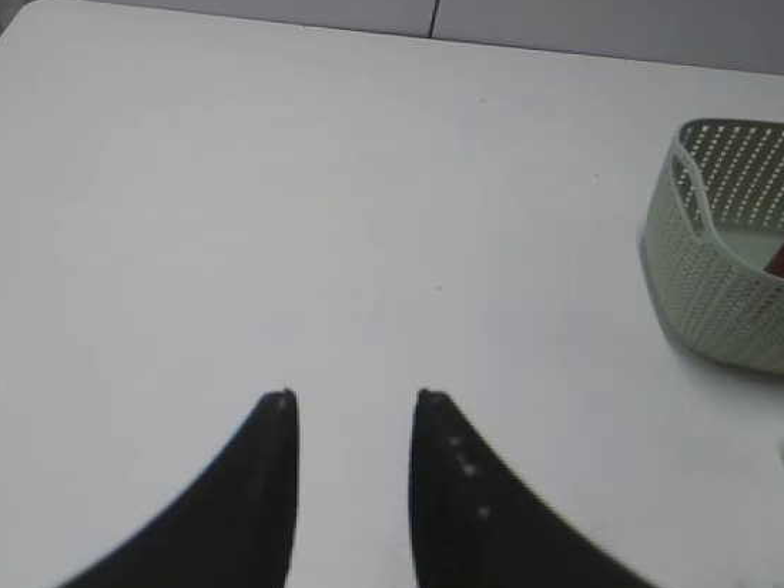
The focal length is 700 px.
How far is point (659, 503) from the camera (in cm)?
34.2
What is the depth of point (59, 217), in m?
0.46
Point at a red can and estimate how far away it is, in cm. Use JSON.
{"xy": [781, 257], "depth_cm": 39.5}
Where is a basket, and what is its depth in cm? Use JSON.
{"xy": [703, 293], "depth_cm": 36.7}
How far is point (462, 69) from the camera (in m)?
0.61
